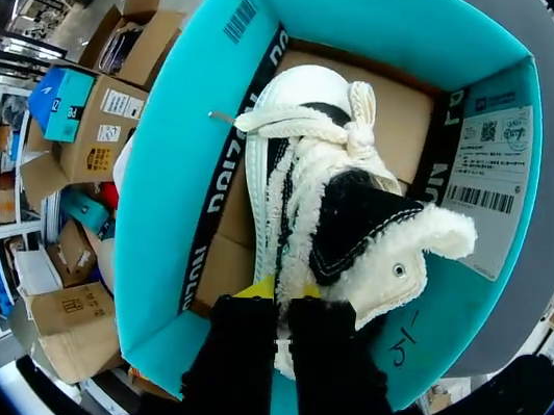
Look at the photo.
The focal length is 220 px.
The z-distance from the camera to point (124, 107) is 77.7 centimeters.
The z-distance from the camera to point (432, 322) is 10.6 centimeters.
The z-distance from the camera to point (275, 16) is 14.0 centimeters.
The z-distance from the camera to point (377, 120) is 19.3 centimeters.
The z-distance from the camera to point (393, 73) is 17.4 centimeters.
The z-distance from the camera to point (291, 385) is 16.0 centimeters.
